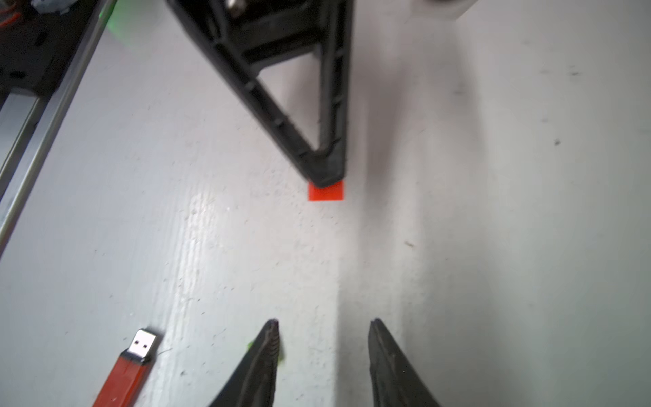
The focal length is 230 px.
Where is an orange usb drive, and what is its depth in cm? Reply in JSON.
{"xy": [127, 363], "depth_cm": 13.9}
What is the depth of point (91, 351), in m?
0.146
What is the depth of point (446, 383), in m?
0.161
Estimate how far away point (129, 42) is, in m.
0.210
